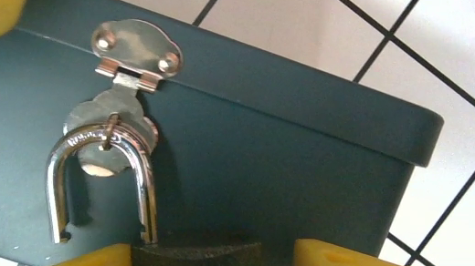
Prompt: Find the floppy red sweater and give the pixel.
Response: not in view

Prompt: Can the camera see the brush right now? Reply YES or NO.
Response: NO

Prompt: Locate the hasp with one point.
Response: [135, 50]

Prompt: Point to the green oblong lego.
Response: not found

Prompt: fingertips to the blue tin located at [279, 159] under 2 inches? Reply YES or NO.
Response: YES

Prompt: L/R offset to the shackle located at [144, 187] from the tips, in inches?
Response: 0.7 left

